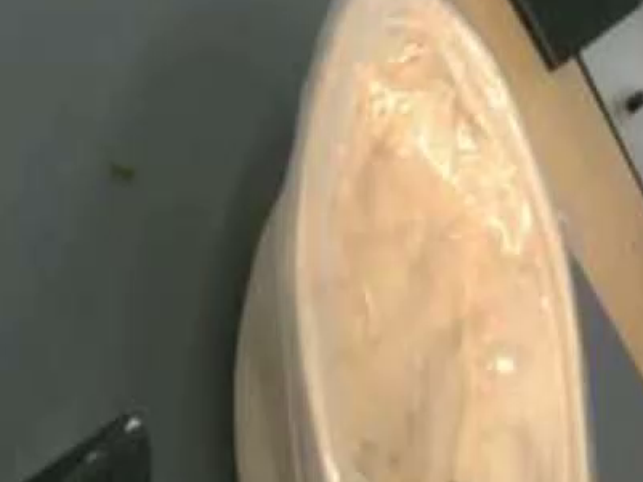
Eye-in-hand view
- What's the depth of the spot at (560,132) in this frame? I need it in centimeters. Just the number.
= 61.6
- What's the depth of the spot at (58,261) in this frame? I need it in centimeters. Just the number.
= 20.6
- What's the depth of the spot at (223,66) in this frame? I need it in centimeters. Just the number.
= 29.1
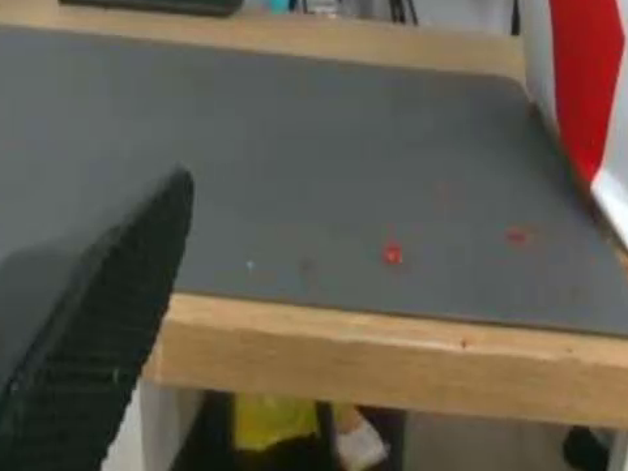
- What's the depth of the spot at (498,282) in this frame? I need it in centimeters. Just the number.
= 26.0
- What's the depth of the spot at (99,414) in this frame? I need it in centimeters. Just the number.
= 9.1
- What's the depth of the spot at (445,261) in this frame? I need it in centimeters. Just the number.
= 27.6
